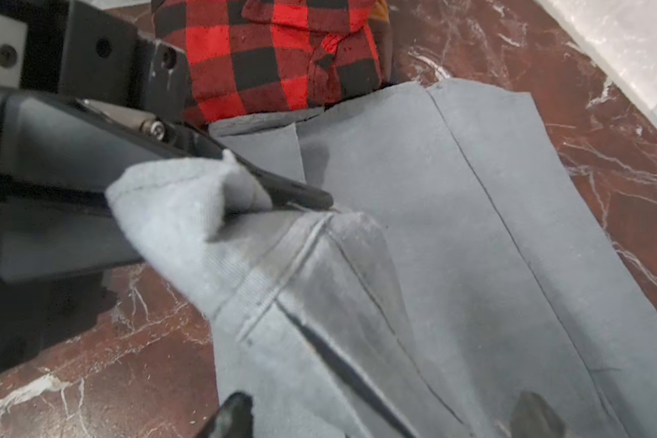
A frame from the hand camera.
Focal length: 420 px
Prompt: if the hand moves 20cm straight ahead, does it still fall short of the red-and-black plaid shirt @ (267, 12)
Answer in JSON.
Response: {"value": true}

Prompt: if the hand moves 46cm straight ahead, does it still fall short of the gray shirt @ (475, 247)
Answer in JSON.
Response: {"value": false}

Prompt: Which side would I find the gray shirt @ (475, 247) on relative to my fingers, left or right? Answer in JSON.
Response: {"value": "right"}

Prompt: Where does the red-and-black plaid shirt @ (267, 12) sit, left or right, with respect to the gripper? Answer in JSON.
Response: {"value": "left"}

Prompt: Up or down, going by the wrist camera, to point the end effector at the red-and-black plaid shirt @ (267, 12)? Answer in JSON.
Response: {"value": "up"}

